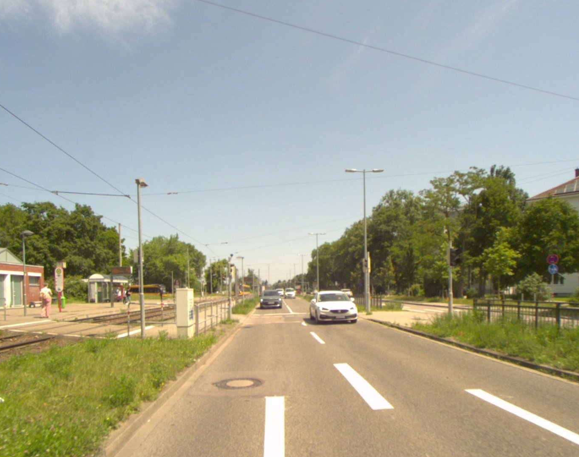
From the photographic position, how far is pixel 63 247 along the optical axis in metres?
59.6

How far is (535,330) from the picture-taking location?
32.5 ft

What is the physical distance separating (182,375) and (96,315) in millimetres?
18266

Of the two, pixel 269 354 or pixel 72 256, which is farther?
pixel 72 256

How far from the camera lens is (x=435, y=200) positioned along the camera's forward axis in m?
47.1

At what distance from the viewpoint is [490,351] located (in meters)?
7.78

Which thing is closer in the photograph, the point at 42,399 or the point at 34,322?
the point at 42,399

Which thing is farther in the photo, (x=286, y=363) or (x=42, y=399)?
(x=286, y=363)

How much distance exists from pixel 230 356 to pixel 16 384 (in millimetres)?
5114

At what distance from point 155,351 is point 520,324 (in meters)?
8.23

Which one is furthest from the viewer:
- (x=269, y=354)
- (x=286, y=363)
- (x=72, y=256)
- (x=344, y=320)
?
(x=72, y=256)

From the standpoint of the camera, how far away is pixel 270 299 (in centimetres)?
3052

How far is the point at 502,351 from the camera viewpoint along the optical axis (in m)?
7.54

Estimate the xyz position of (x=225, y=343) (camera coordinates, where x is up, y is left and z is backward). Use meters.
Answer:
(-3.58, 2.00, -11.49)

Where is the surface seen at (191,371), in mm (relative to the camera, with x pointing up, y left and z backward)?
(-2711, 1875, -6875)

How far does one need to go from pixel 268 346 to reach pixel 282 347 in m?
1.00

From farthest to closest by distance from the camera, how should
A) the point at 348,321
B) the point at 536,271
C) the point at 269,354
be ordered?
1. the point at 536,271
2. the point at 348,321
3. the point at 269,354

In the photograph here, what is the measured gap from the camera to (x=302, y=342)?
10.5 m

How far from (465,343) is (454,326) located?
207 centimetres

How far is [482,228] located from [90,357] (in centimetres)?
4778

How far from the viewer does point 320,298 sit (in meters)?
18.2

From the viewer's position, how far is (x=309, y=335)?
1174 cm

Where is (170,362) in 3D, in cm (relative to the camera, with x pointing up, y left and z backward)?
(-260, 233, -706)
